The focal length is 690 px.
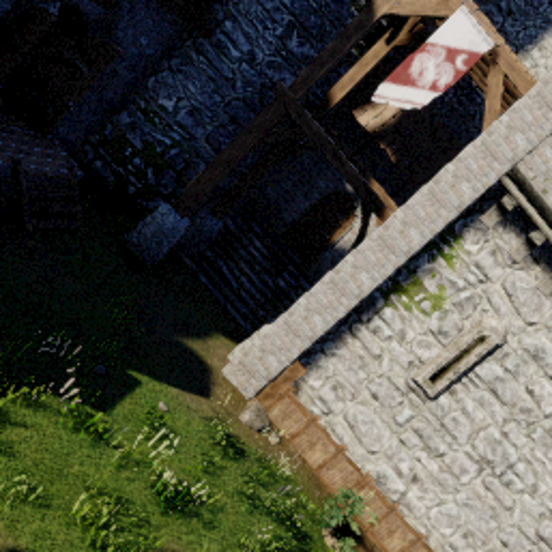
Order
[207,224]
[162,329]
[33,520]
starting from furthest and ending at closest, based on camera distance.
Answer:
[207,224] > [162,329] > [33,520]

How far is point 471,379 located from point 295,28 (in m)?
10.1

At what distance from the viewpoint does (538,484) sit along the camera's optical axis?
50.6ft

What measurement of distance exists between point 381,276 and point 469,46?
5.39 meters

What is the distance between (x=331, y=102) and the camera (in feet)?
64.1

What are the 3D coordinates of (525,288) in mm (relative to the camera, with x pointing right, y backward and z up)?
(5778, -15292, -314)

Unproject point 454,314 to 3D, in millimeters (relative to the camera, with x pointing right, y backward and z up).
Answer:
(4236, -15794, -946)

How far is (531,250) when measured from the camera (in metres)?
15.1

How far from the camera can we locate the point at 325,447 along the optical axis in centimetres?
1671

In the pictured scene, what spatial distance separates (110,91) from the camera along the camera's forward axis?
62.4ft

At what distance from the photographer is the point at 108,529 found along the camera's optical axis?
10.2 meters

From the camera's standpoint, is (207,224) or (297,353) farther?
(207,224)

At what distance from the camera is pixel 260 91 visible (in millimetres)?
19869

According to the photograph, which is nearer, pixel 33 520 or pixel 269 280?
pixel 33 520

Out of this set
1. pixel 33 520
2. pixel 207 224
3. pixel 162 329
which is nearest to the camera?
pixel 33 520

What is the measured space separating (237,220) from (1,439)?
13.2 meters

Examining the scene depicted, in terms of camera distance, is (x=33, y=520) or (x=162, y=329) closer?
(x=33, y=520)

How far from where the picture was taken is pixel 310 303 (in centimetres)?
1625

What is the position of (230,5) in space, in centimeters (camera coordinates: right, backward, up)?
(-89, -1894, 652)

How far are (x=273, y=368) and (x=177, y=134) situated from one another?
721 cm

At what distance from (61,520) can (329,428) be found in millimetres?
8317

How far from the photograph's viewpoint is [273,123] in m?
17.3

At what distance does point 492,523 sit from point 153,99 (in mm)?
13966
